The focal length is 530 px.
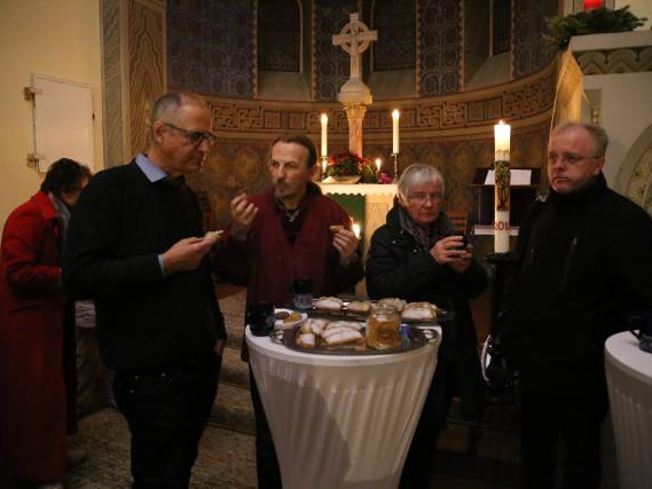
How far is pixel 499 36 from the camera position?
7.29m

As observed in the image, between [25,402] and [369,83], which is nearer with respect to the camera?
[25,402]

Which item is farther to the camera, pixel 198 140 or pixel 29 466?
pixel 29 466

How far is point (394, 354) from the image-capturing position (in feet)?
4.92

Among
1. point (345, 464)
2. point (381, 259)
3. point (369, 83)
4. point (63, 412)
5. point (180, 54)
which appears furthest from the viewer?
point (369, 83)

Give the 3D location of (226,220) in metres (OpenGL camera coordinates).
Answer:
(-1.44, 0.35, -7.60)

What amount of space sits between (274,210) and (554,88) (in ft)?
16.0

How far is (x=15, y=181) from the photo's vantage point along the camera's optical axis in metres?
4.35

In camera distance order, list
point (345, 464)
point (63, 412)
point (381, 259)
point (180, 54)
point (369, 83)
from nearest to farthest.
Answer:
point (345, 464) < point (381, 259) < point (63, 412) < point (180, 54) < point (369, 83)

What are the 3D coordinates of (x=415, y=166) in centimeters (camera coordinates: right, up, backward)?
(36, 32, -215)

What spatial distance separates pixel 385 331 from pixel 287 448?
52 centimetres

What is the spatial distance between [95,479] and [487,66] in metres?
6.77

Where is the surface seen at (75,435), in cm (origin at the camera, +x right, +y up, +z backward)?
(-149, -114, -312)

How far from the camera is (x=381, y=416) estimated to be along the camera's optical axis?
1.58 meters

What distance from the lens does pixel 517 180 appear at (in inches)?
208

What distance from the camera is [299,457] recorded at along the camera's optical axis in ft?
5.38

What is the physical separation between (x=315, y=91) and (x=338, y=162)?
3.63 metres

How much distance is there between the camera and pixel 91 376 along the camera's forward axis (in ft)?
11.3

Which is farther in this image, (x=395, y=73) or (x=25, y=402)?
(x=395, y=73)

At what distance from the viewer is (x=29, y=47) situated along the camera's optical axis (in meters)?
4.39

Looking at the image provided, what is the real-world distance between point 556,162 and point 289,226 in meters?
1.03

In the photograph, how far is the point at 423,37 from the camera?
7.70 m

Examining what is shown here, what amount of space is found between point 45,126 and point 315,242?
3.54 meters
